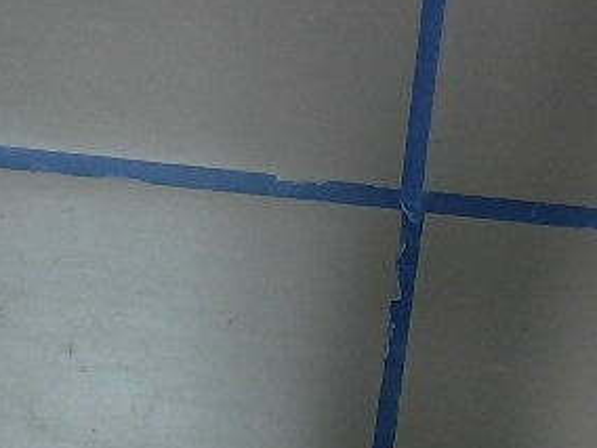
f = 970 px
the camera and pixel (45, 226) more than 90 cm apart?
no
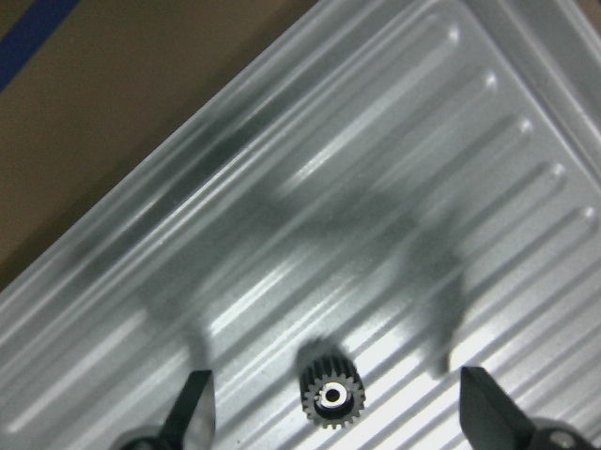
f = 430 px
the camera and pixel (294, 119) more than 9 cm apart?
yes
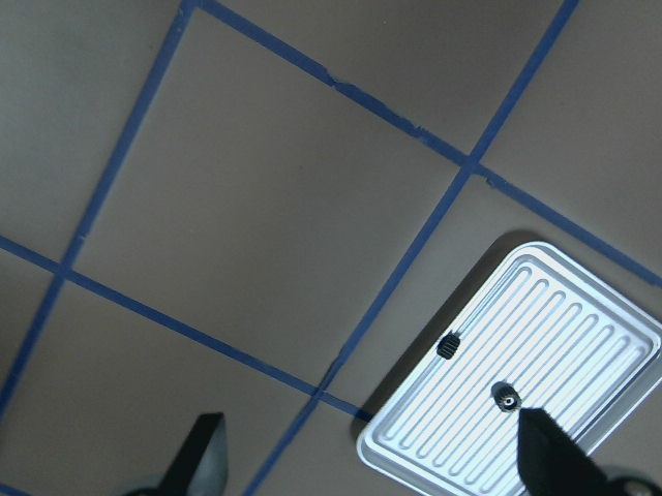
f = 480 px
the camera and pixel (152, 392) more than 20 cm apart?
yes
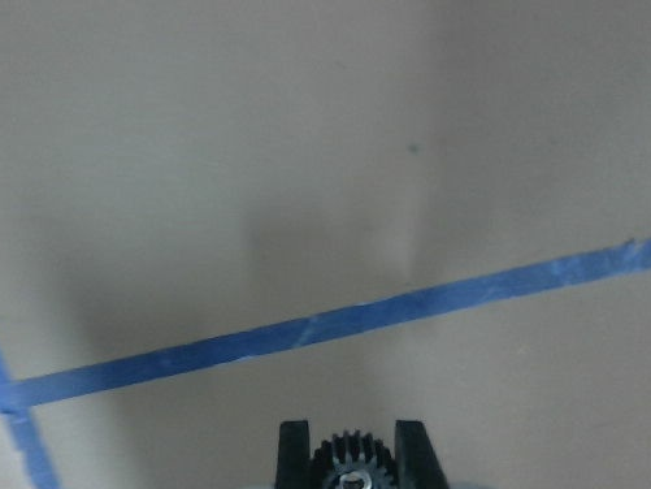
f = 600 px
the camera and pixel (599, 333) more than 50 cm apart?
no
